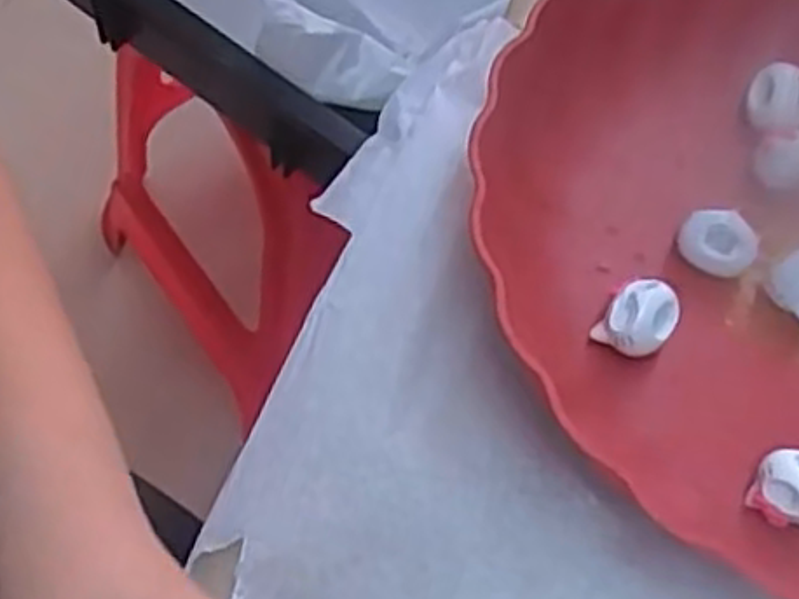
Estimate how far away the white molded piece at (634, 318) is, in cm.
35.5
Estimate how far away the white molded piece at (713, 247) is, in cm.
37.1
